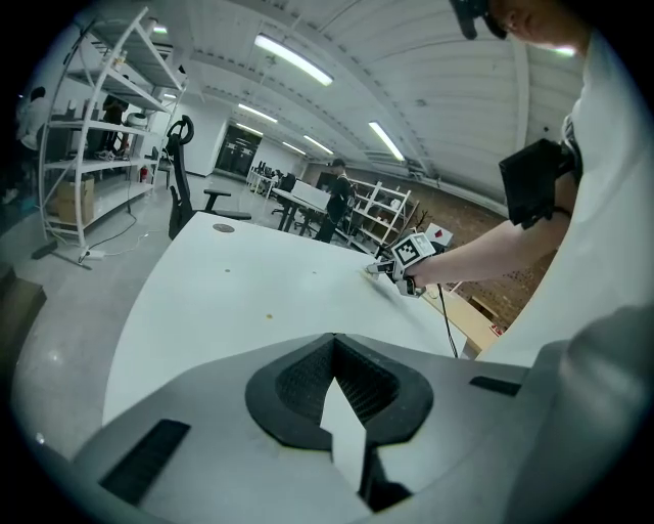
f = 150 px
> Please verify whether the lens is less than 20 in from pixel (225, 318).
Yes
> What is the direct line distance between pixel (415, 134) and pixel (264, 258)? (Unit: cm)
roughly 365.5 cm
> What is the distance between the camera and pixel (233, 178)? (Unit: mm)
5123 mm or so.
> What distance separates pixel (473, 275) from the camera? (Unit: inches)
It's about 10.6 in away.
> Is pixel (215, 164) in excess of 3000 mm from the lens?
Yes
